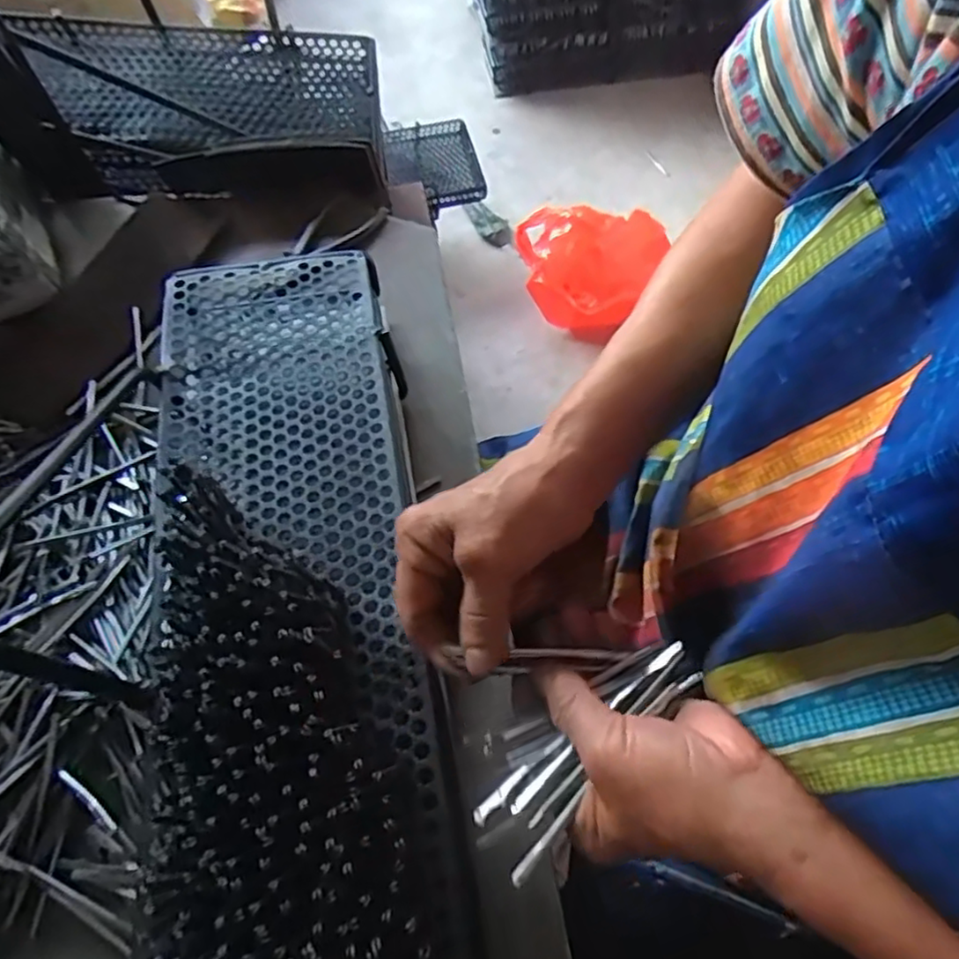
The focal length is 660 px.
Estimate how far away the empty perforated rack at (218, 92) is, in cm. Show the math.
Opposite edges: (47, 94), (381, 113)
Actual span ~ 34.1 cm
Span in the image = sqrt((381 - 47)**2 + (113 - 94)**2) = 335 px
Depth = focal length * actual span / span in the image = 660 * 34.1 / 335 = 67.2 cm
